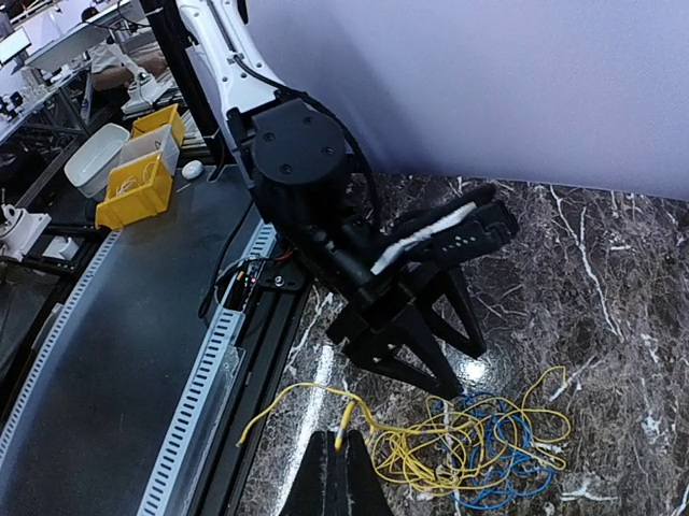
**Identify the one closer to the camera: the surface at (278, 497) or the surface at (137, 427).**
Looking at the surface at (278, 497) and the surface at (137, 427), the camera sits closer to the surface at (278, 497).

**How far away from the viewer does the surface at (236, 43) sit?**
The range from the camera to the surface at (236, 43) is 31.1 cm.

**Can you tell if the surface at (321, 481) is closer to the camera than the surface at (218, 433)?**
Yes.

